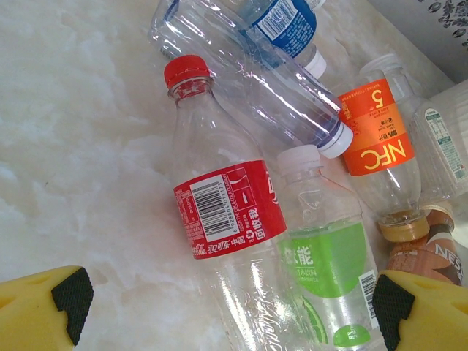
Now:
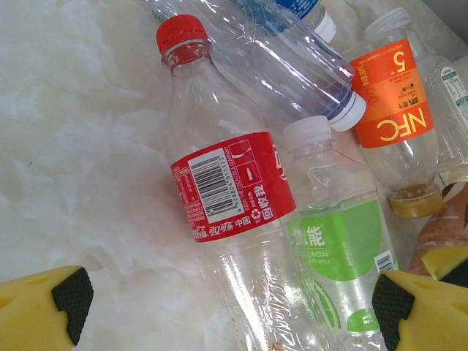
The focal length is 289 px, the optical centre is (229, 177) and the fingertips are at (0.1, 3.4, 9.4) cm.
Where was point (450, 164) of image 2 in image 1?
[434, 194]
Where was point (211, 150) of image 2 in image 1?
[211, 176]
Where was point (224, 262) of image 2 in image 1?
[220, 277]
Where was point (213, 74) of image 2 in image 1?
[214, 107]
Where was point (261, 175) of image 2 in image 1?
[255, 199]
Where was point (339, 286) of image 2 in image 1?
[326, 303]
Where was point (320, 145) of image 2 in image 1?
[310, 171]
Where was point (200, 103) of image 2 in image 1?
[202, 132]
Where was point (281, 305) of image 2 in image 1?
[272, 318]
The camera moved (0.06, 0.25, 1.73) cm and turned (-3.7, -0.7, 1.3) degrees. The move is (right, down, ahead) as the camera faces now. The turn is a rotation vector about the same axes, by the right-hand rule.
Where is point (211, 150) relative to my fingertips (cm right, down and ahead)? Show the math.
In image 1: (211, 176)
Lens distortion: small
Without the rotation = (211, 176) rotated by (3.7, 0.7, -1.3) degrees = (214, 158)
Parallax in y = 158 - 150 = 8 px, too small to triangulate
Depth by eye: about 14.0 cm
Right of the camera = (x - centre x) * depth / focal length = (211 - 229) * 14.0 / 289 = -0.9 cm
Down from the camera = (y - centre y) * depth / focal length = (150 - 177) * 14.0 / 289 = -1.3 cm
Offset = (right, down, depth) - fingertips = (-0.9, -1.3, 14.0) - (0.1, 3.4, 9.4) = (-1.0, -4.7, 4.6) cm
Would closing now pinch that exact spot? no
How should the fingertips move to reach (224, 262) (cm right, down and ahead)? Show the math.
In image 1: (220, 277)
Lens distortion: small
Without the rotation = (220, 277) rotated by (3.7, 0.7, -1.3) degrees = (226, 257)
Parallax in y = 257 - 262 = -5 px, too small to triangulate
Depth by eye: about 14.1 cm
Right of the camera = (x - centre x) * depth / focal length = (224 - 229) * 14.1 / 289 = -0.2 cm
Down from the camera = (y - centre y) * depth / focal length = (262 - 177) * 14.1 / 289 = 4.1 cm
Offset = (right, down, depth) - fingertips = (-0.2, 4.1, 14.1) - (0.1, 3.4, 9.4) = (-0.3, 0.7, 4.7) cm
Would closing now pinch that exact spot? no
